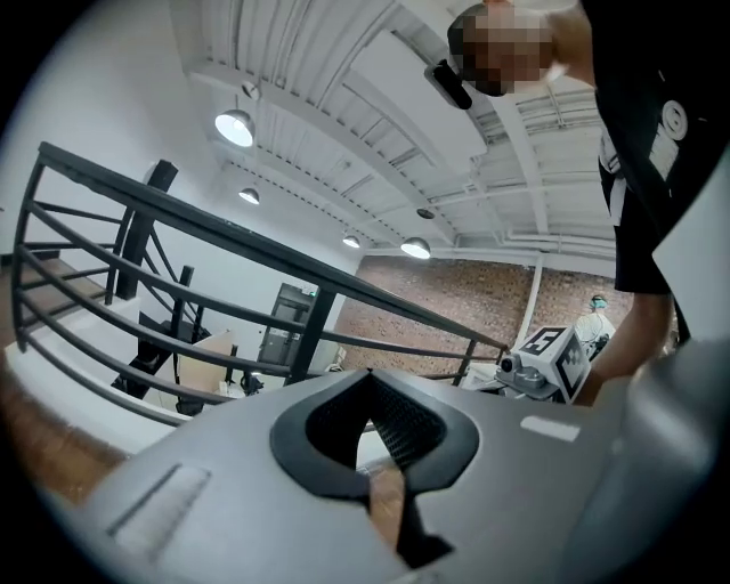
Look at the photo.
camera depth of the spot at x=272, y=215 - 4.6 m.
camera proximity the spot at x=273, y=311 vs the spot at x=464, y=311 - The spot at x=464, y=311.
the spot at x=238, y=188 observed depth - 3.9 m.
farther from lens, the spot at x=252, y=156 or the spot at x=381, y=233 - The spot at x=381, y=233.
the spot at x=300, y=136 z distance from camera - 2.2 m.
